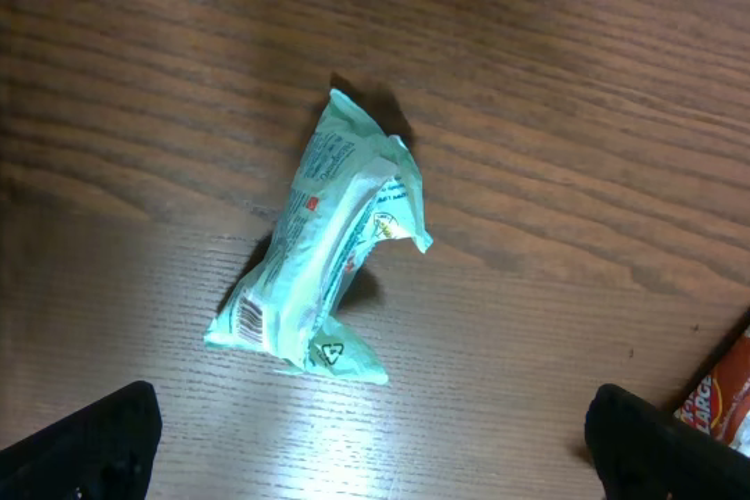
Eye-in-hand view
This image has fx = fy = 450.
Tell me how far the end effector's fingertips are from the green packet. Tell me briefly. Answer: The green packet is 8.8cm away.
Under 17cm from my fingertips to the barcode located at (250, 324)? (yes/no) Answer: Yes.
